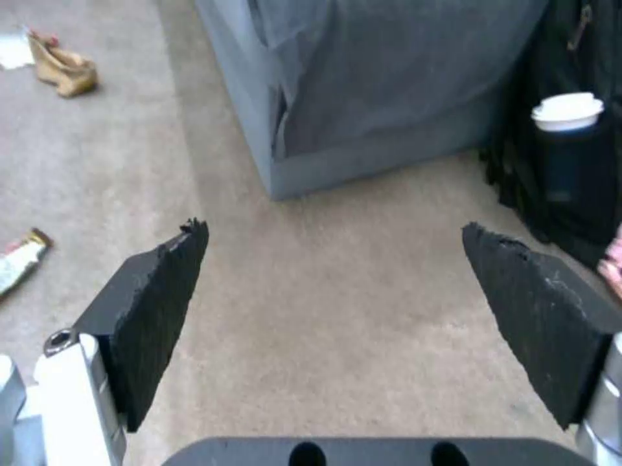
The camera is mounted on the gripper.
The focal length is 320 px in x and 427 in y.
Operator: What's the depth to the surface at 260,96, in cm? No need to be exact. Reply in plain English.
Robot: Measured from the camera, the surface at 260,96 is 49 cm away.
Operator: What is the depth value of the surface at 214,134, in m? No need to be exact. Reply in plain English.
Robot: The surface at 214,134 sits 0.70 m from the camera.
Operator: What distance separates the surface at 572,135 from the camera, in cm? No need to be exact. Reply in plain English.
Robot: Seen from the camera, the surface at 572,135 lies at a depth of 51 cm.
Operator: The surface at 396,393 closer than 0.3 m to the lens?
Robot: Nope
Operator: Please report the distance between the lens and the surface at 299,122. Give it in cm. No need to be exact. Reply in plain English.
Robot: The range from the camera to the surface at 299,122 is 44 cm.
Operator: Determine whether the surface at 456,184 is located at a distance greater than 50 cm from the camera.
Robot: Yep
